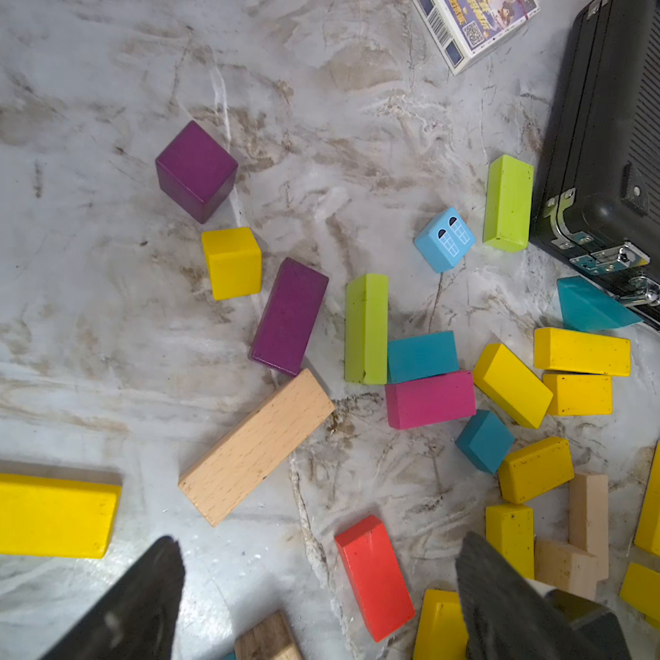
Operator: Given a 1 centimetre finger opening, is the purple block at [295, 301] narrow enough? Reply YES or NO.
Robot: NO
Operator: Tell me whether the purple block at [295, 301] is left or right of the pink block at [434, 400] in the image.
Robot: left
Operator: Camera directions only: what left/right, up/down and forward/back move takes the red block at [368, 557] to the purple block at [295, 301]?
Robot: left: 4.3 centimetres, up: 14.1 centimetres, back: 0.6 centimetres
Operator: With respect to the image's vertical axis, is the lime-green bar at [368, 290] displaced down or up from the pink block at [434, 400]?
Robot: up
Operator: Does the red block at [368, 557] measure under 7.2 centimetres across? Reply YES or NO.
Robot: YES
